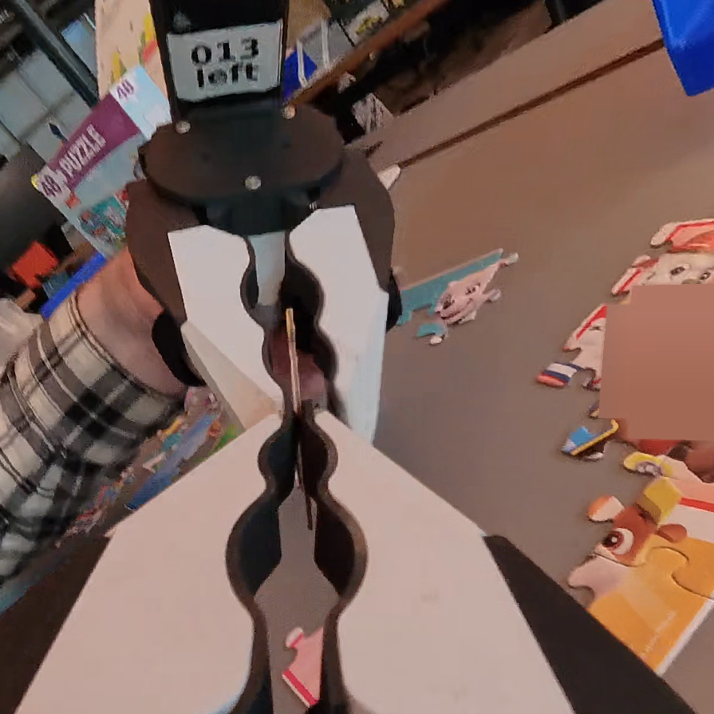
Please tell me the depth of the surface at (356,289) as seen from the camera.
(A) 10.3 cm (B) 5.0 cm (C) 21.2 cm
C
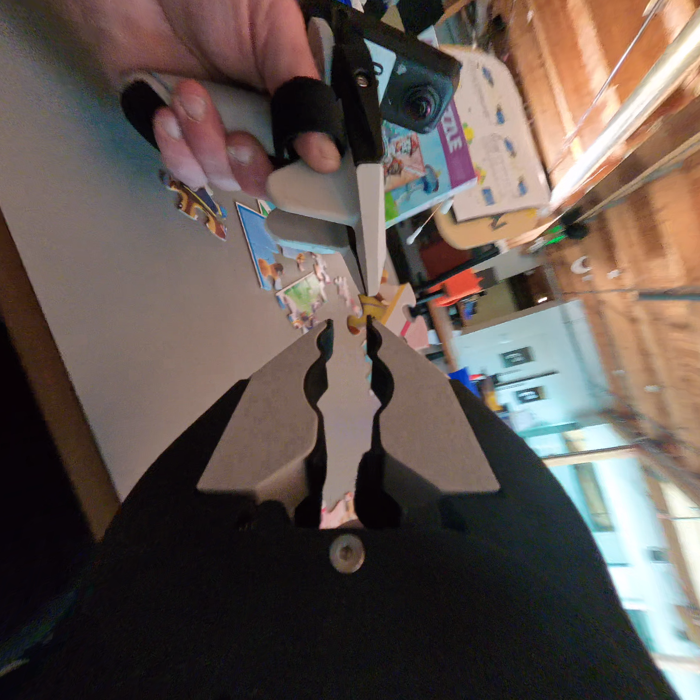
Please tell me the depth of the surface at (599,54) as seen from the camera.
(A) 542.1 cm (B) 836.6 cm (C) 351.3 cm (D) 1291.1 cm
C
